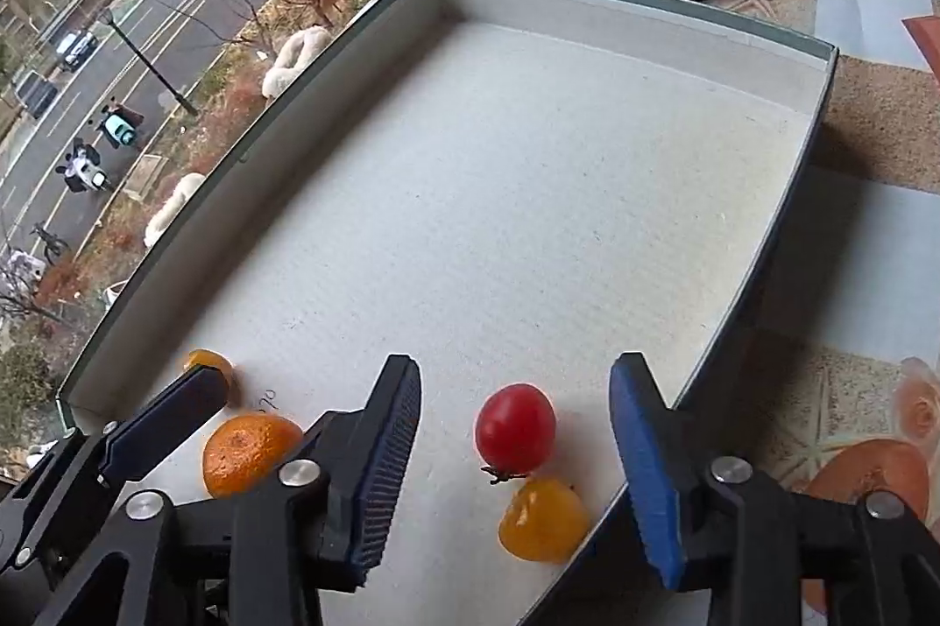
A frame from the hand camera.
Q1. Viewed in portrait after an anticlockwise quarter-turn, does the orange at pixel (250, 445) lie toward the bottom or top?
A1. Bottom

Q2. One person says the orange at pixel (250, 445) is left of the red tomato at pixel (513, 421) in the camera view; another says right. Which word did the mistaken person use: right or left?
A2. Right

